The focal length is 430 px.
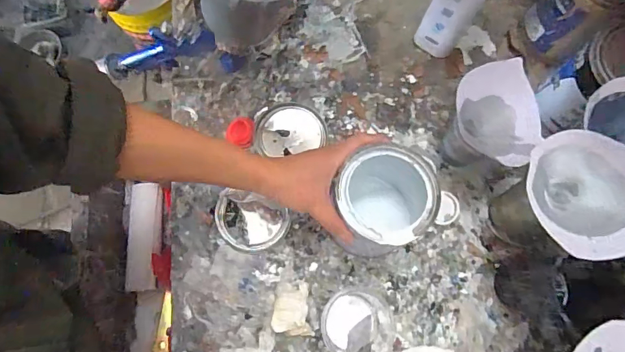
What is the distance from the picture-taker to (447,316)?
552mm

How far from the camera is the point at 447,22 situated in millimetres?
581

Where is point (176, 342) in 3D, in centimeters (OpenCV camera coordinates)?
(-17.2, 20.9, 53.8)

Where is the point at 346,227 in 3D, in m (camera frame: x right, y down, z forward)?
(0.035, 0.053, 0.456)

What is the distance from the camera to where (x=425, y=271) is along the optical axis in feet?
1.86

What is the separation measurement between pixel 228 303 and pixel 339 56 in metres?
0.39

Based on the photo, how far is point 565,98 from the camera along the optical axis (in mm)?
573

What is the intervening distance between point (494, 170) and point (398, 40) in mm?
240

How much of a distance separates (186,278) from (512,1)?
2.074 feet

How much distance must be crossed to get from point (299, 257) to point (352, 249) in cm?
7.0

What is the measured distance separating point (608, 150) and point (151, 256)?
2.154 feet

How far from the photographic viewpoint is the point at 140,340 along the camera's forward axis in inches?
27.94

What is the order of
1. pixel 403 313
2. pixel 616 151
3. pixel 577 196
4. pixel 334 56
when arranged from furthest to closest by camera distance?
pixel 334 56 → pixel 403 313 → pixel 577 196 → pixel 616 151

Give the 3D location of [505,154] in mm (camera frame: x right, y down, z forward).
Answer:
(226, -26, 522)

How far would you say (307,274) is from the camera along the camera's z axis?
1.820 ft

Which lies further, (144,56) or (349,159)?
(144,56)

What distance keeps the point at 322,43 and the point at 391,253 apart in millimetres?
325

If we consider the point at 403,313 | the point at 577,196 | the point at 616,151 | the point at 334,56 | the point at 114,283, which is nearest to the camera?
the point at 616,151

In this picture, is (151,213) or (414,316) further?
(151,213)

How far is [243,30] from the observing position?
1.439 ft

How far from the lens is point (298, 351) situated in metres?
0.53

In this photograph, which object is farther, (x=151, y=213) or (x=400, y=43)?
(x=151, y=213)

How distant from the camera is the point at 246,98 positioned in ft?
2.01
